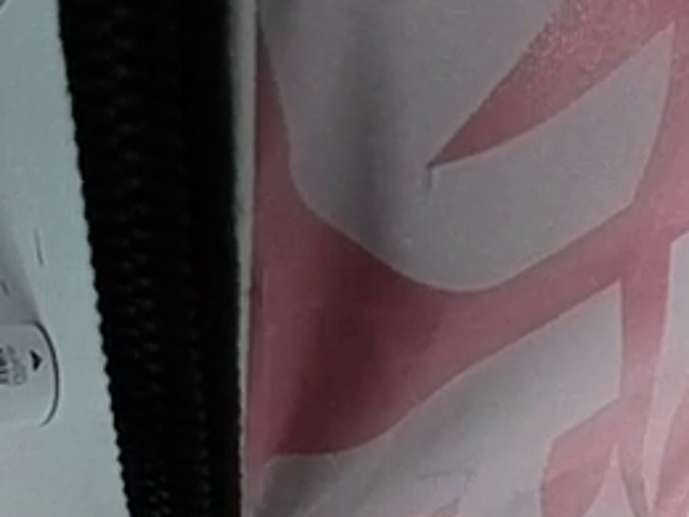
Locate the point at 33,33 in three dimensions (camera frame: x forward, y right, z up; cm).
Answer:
(56.8, -20.6, 14.9)

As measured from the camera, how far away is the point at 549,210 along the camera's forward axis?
264mm

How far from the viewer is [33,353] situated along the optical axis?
53.9 centimetres

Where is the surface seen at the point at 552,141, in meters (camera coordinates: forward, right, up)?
(0.258, 0.060, 0.032)

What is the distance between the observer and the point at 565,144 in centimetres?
25.7

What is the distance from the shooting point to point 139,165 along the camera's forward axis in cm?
6.1

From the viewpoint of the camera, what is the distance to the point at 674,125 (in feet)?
0.81

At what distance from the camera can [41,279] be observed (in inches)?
22.10

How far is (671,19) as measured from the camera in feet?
0.78

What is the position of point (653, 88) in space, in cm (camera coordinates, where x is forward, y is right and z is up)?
(24.5, 8.8, 4.5)

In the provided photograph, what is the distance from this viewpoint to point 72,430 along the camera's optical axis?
0.53 metres

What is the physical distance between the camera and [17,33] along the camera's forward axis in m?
0.59
